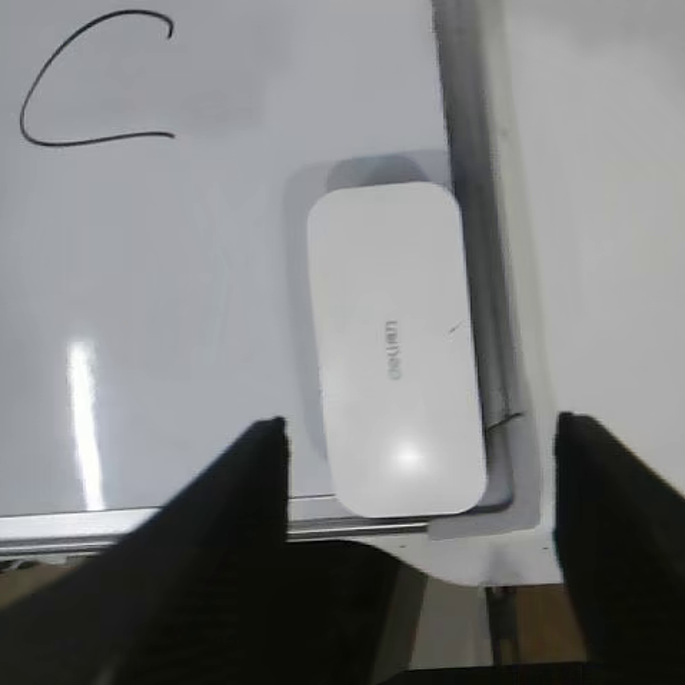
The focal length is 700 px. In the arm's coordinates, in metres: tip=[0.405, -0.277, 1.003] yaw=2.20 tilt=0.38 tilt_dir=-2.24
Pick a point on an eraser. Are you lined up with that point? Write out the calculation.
Eraser: pixel (392, 348)
Going straight down, the gripper lands at: (450, 356)
Offset right in the image ≈ -0.023 m
Offset up in the image ≈ 0.003 m
Image right, in the arm's axes = (cos(yaw), sin(yaw)) = (cos(2.20), sin(2.20)) = (-0.589, 0.808)
Image up, in the arm's axes = (-sin(yaw), cos(yaw)) = (-0.808, -0.589)
Move = offset right · image right + offset up · image up = -0.023 · (-0.589, 0.808) + 0.003 · (-0.808, -0.589) = (0.011, -0.020) m
Target = tip + move = (0.405, -0.277) + (0.011, -0.020) = (0.416, -0.297) m
Length of the move = √(0.011² + (-0.020)²) = 0.023 m
Lined up (within 0.02 m)? 0.023 ≥ 0.02, so no
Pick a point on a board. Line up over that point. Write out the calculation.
Board: pixel (678, 255)
Going straight down, the gripper lands at: (450, 356)
Offset right in the image ≈ 0.096 m
Offset up in the image ≈ 0.039 m
Image right, in the arm's axes = (cos(yaw), sin(yaw)) = (cos(2.20), sin(2.20)) = (-0.589, 0.808)
Image up, in the arm's axes = (-sin(yaw), cos(yaw)) = (-0.808, -0.589)
Move = offset right · image right + offset up · image up = 0.096 · (-0.589, 0.808) + 0.039 · (-0.808, -0.589) = (-0.088, 0.055) m
Target = tip + move = (0.405, -0.277) + (-0.088, 0.055) = (0.317, -0.222) m
Length of the move = √((-0.088)² + 0.055²) = 0.104 m
Lined up before moving (within 0.02 m)? 0.104 ≥ 0.02, so no
